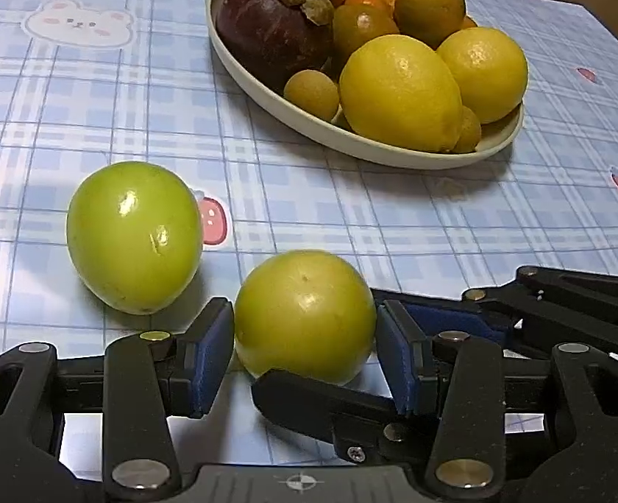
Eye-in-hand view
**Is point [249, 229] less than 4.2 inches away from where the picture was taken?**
No

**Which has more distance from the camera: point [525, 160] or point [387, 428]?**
Point [525, 160]

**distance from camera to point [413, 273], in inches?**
9.1 inches

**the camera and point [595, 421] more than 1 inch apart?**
Yes

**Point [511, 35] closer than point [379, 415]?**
No

